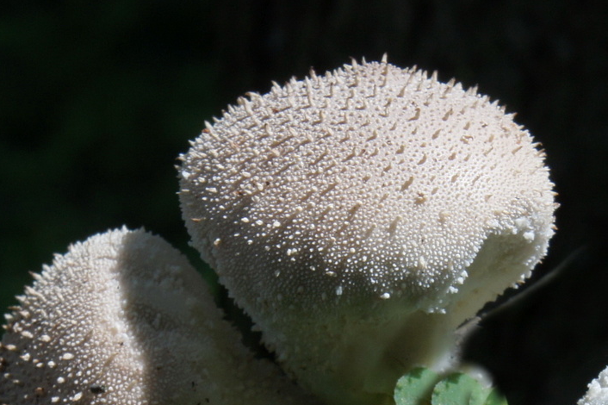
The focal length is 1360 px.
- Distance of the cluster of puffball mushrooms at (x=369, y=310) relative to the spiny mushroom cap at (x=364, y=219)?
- Around 1.0 centimetres.
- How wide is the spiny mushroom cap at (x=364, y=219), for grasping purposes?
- Around 3.7 centimetres.
